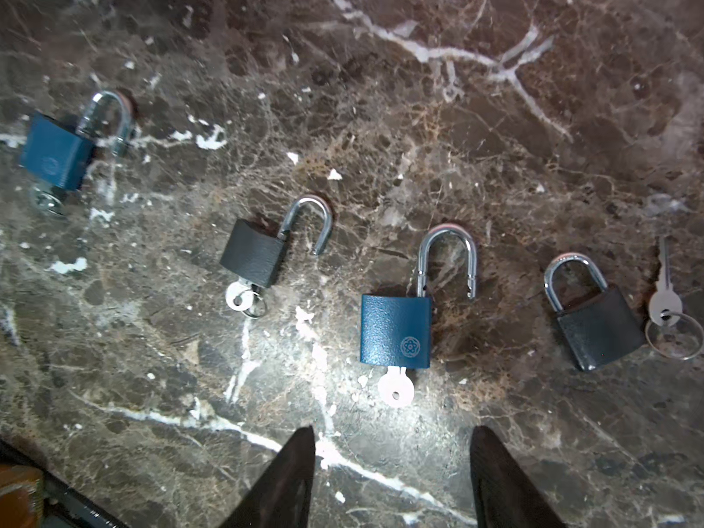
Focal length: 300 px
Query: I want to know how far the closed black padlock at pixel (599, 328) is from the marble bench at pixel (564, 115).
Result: about 10 centimeters
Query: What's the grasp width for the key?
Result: about 2 centimeters
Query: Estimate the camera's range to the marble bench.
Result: about 15 centimeters
